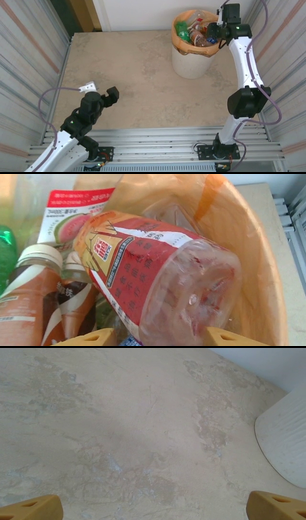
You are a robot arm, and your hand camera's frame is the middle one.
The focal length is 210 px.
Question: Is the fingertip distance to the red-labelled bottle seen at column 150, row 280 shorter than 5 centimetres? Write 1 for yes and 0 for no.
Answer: 1

